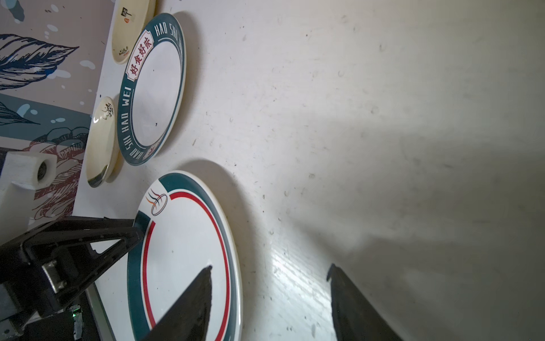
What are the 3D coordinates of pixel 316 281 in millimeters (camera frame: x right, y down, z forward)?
(28, 64, 117)

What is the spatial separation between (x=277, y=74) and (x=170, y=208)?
16.5 cm

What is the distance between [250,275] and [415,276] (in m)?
0.104

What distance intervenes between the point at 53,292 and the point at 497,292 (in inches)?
11.77

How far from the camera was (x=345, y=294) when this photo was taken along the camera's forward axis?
7.7 cm

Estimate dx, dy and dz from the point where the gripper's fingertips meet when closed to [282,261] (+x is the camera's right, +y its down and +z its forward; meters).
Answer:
(0.008, 0.009, 0.036)

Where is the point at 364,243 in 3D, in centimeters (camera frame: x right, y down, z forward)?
(5.1, 3.8, 10.4)

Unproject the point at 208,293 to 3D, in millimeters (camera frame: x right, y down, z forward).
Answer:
(-29, 55, 90)

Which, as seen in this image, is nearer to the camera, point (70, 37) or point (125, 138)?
point (125, 138)

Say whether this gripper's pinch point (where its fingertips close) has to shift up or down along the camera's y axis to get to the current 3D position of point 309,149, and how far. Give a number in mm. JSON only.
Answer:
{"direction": "up", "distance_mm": 63}

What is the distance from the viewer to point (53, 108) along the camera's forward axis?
0.455 metres

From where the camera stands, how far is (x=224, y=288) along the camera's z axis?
15.4 centimetres

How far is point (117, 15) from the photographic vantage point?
35.5cm

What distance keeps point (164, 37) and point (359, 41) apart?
0.825ft

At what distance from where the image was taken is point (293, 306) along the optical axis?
0.123 m

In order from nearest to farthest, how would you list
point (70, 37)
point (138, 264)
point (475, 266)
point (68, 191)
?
point (475, 266) < point (138, 264) < point (70, 37) < point (68, 191)

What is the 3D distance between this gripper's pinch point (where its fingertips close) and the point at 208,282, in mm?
30

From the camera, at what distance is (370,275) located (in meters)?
0.101

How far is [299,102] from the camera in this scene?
0.135 m

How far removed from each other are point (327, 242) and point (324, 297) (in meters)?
0.030

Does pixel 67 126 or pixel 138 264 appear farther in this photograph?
pixel 67 126

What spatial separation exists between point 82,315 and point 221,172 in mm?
392

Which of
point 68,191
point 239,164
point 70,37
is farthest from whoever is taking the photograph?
point 68,191

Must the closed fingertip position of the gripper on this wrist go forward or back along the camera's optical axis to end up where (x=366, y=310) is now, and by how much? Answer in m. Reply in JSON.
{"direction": "back", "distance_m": 0.028}

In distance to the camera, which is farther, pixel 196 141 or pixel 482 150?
pixel 196 141

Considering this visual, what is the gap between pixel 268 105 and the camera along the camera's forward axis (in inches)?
5.88

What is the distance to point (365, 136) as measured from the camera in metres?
0.108
